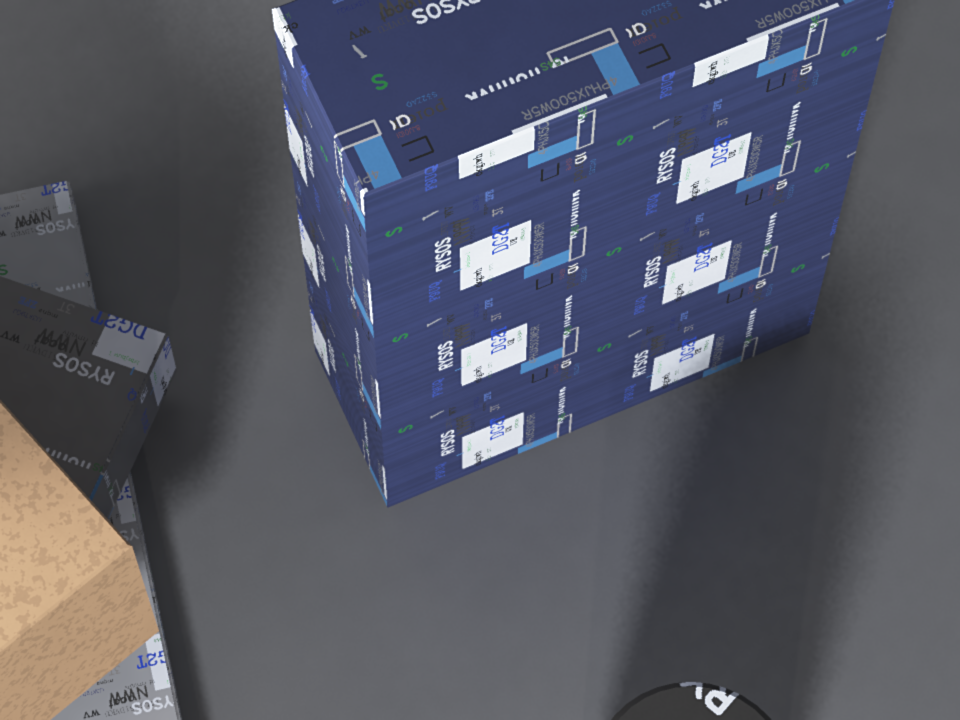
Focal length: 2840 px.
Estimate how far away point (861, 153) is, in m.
1.014
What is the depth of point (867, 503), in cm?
95.9
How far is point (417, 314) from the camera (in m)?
0.830
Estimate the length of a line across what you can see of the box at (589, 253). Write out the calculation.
Actual size ≈ 17.1 cm
Endpoints: (303, 253), (829, 253)
Apparent size = 829 - 303 = 526 px
